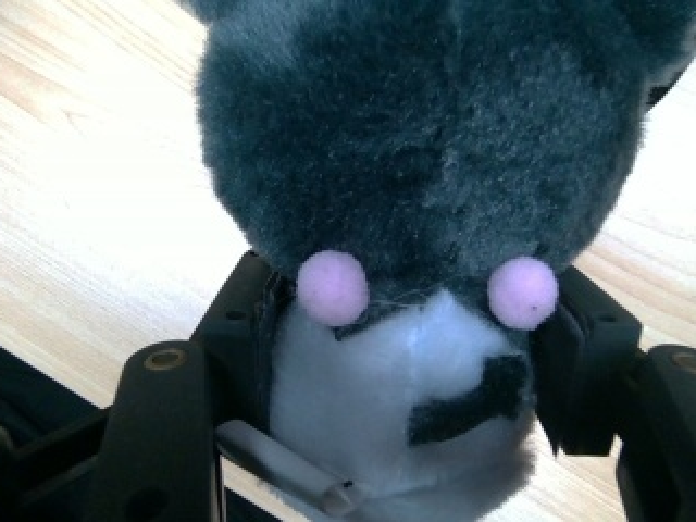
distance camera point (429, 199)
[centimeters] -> 6.9 centimeters, roughly.
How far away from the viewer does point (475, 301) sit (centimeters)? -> Depth: 7.8 centimeters.
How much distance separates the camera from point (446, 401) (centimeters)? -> Maybe 7.9 centimeters.
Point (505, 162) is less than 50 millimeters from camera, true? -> No
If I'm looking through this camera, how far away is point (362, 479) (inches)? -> Point (362, 479) sits about 3.0 inches away.
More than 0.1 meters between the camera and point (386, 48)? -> No
